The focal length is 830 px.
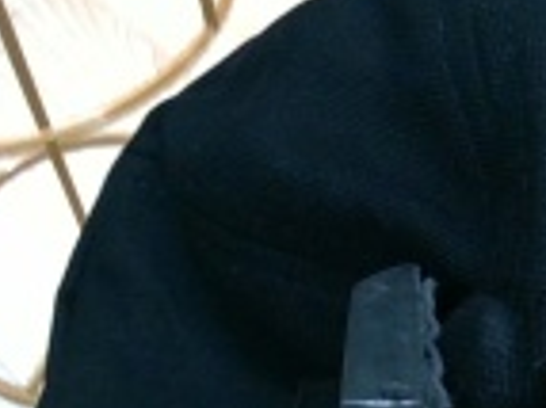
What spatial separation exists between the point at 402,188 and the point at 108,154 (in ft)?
1.21

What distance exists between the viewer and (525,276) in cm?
8.9

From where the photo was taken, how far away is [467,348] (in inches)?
3.49

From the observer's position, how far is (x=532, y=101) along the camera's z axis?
0.09 metres

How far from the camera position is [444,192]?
107 millimetres

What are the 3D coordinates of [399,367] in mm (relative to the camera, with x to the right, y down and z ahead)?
(13, 16, 81)

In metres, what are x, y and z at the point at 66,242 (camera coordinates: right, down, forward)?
(-0.100, 0.020, 0.434)

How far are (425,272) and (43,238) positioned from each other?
0.35 m

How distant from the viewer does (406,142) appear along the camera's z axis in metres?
0.11

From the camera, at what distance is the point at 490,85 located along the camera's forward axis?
102mm

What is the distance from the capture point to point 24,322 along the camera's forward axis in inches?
16.12

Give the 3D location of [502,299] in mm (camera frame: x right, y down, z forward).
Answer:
(26, 11, 91)

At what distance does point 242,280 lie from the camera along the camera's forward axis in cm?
13.9

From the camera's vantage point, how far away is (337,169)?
119 mm
